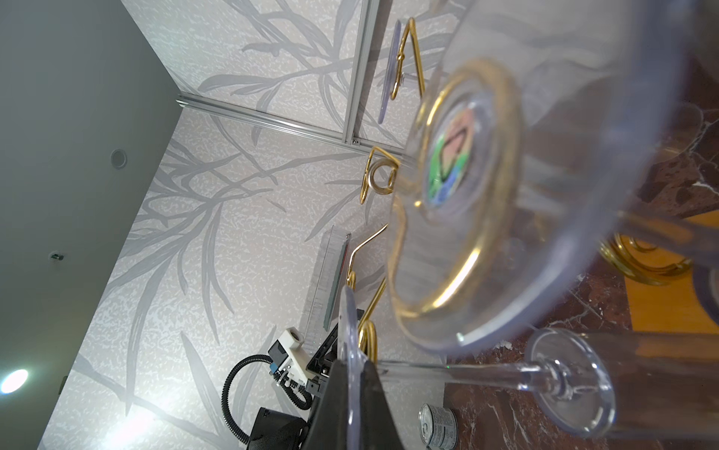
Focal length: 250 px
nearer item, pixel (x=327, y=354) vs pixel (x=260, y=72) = Pixel (x=327, y=354).
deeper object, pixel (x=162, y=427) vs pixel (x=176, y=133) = Pixel (x=176, y=133).
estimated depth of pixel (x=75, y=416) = 614 mm.
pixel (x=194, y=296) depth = 705 mm.
